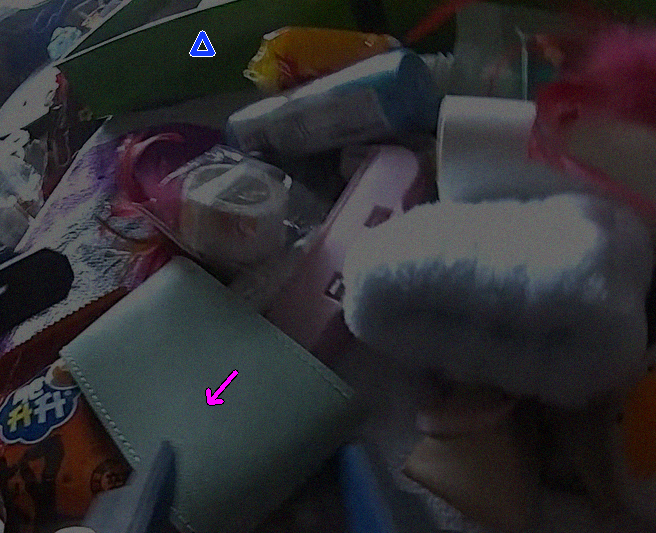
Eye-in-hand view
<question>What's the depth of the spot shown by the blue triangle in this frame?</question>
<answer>0.298 m</answer>
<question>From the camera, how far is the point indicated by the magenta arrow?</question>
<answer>0.129 m</answer>
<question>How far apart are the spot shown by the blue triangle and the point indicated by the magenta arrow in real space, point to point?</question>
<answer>0.266 m</answer>
